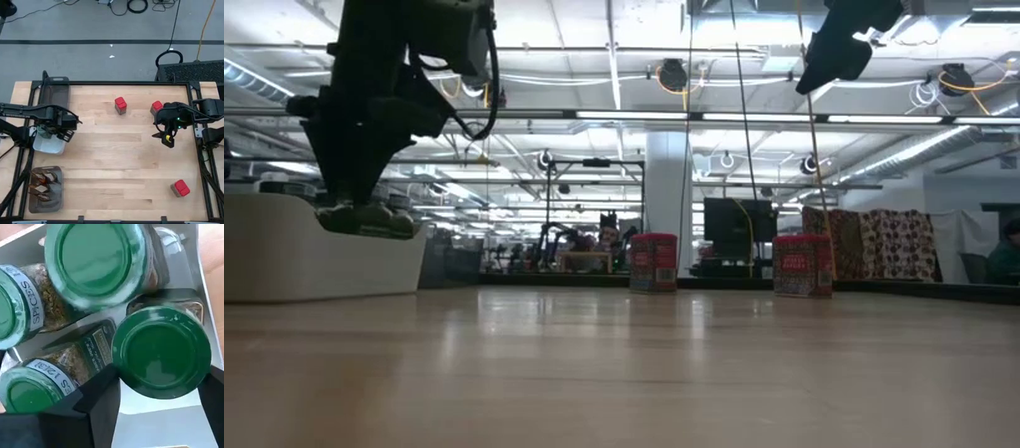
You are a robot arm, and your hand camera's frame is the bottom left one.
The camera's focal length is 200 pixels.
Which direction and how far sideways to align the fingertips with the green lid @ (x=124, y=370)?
1.6 centimeters to the left
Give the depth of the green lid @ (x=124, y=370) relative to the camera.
Approximately 9.1 centimeters
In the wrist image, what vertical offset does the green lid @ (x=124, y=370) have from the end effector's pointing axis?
1.0 centimeters up
